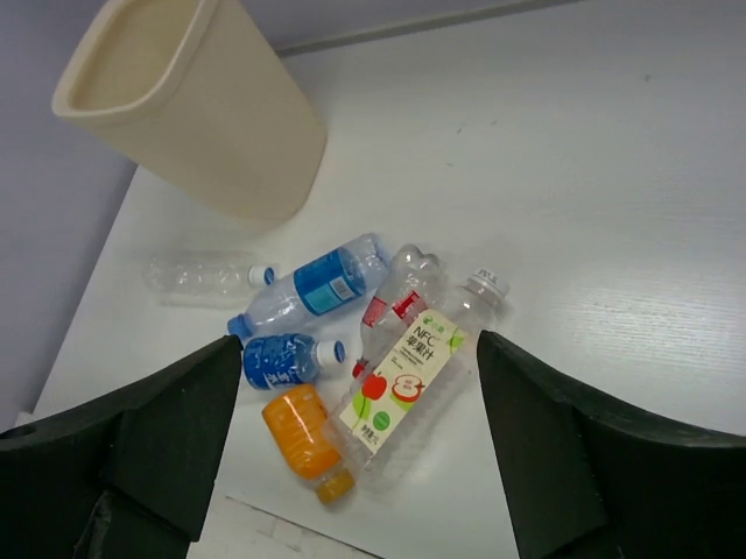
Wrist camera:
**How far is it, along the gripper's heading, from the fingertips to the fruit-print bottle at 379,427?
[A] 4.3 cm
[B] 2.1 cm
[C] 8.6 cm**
[C]

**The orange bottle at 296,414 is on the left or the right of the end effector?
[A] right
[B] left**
[B]

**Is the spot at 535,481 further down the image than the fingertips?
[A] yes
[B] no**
[A]

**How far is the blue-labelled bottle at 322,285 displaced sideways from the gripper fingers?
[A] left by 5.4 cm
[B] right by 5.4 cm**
[A]

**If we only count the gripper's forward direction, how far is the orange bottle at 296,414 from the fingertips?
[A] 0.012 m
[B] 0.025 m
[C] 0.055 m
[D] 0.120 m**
[D]

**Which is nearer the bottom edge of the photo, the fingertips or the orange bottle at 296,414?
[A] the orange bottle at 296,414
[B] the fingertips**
[A]

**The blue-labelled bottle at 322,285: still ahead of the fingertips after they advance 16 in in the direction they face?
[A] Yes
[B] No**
[B]

